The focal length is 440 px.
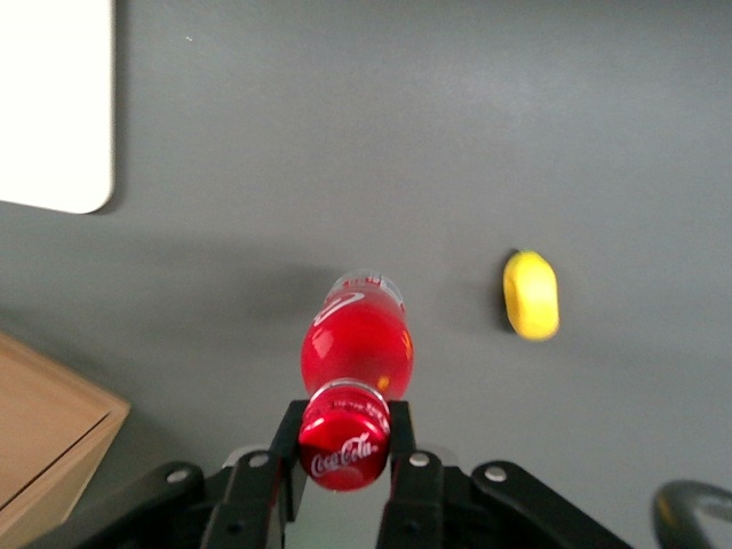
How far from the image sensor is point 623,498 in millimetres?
507

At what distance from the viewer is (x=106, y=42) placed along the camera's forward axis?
389 millimetres

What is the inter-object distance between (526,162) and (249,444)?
42.3 cm

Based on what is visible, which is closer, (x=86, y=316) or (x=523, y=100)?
(x=523, y=100)

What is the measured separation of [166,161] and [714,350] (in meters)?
0.585

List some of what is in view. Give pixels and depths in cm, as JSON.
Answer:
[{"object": "cream-white tray", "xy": [50, 103], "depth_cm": 40.6}, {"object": "coke bottle", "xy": [356, 342], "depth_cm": 18.1}]

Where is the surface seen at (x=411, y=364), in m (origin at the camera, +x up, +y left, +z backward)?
(-0.041, -0.018, -0.200)

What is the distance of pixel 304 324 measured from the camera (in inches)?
18.11

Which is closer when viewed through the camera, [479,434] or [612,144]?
[612,144]

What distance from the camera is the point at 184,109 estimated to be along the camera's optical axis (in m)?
0.406

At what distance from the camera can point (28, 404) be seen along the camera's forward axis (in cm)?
42.5

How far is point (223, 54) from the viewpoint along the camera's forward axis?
1.285 feet

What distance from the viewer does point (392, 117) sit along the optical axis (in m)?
0.402

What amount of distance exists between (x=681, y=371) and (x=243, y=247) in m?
0.474

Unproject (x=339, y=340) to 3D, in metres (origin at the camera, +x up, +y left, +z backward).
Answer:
(-0.027, 0.013, -0.182)

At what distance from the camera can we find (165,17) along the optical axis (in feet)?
1.263

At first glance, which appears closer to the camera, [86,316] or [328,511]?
[86,316]

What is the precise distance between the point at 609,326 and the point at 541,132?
0.210 metres
